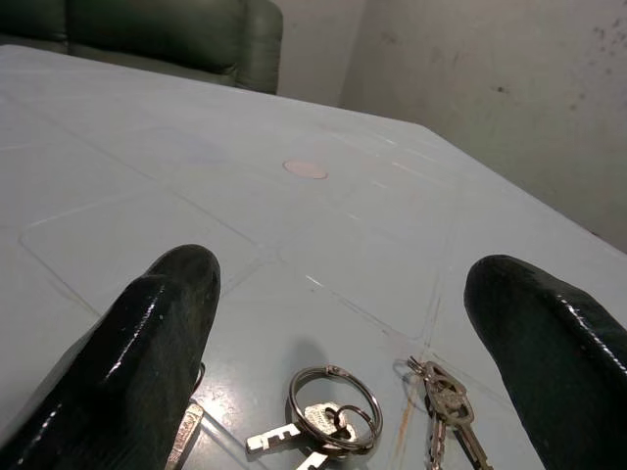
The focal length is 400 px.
**When you look at this picture and think about how far things are from the camera, which would you say is nearer, the point at x=373, y=372 or the point at x=570, y=23? Answer in a sentence.**
That's the point at x=373, y=372.

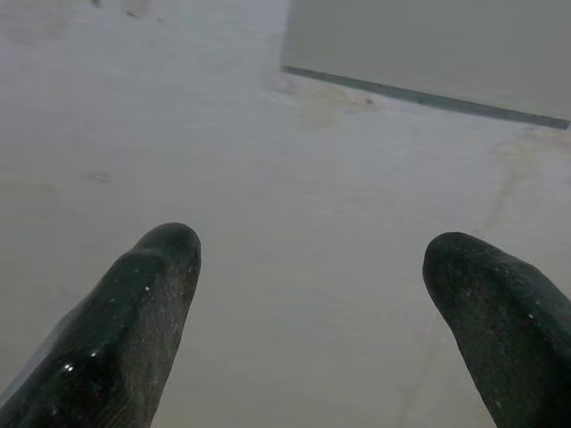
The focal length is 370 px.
**When you look at this picture and think about how far things are from the camera, which would you say is nearer, the point at x=268, y=267 or the point at x=249, y=109? Answer in a sentence.**
That's the point at x=249, y=109.

